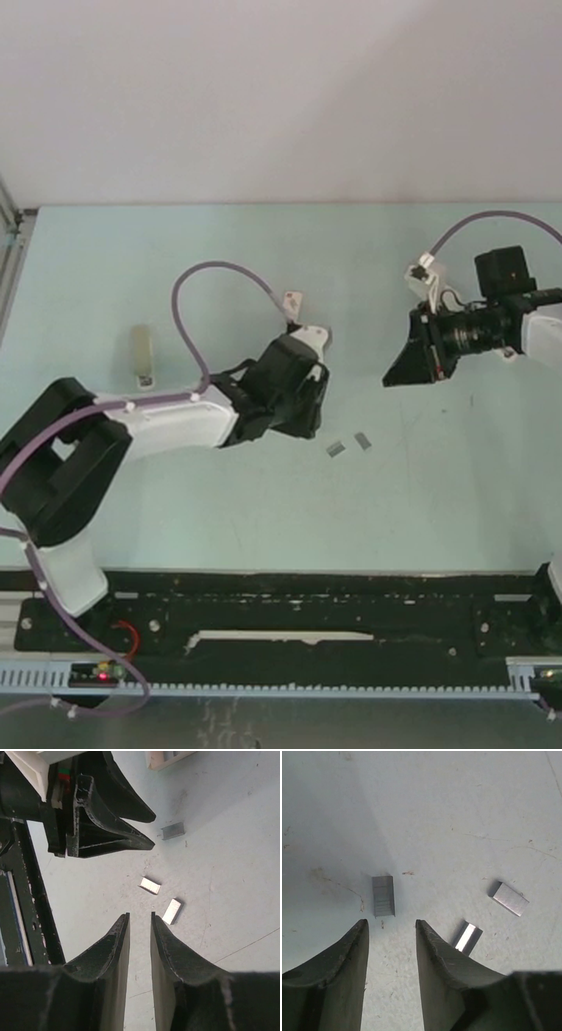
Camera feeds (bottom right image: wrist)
the staples near [383, 896] longest dimension - 1.0 in
the staples near [383, 896] width, estimated - 0.5 in
the counter near [498, 810] camera distance - 6.6 in
